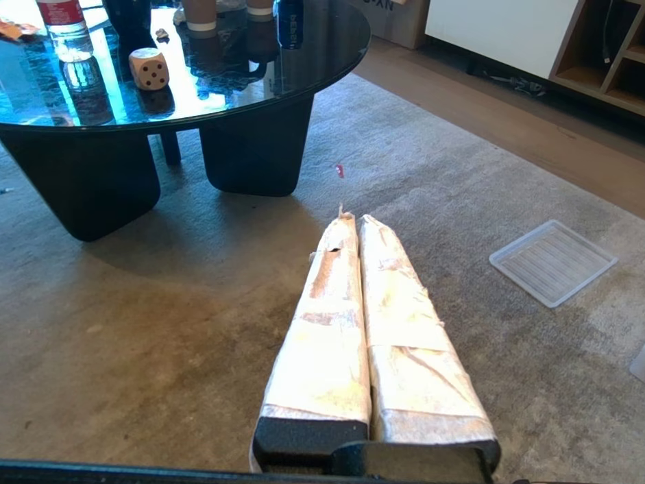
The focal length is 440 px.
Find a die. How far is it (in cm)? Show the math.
Pixel: (147, 62)
Opposite edges: (132, 73), (167, 64)
Span in the image = √((167 - 132)² + (73 - 64)²) = 36 px
Real span ≈ 5.4 cm
Distance from the camera = focal length × real span / span in the image = 440 × 5.4 / 36 = 66.0 cm
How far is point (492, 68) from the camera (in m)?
1.868
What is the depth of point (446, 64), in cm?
198.6
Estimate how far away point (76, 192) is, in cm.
97.7
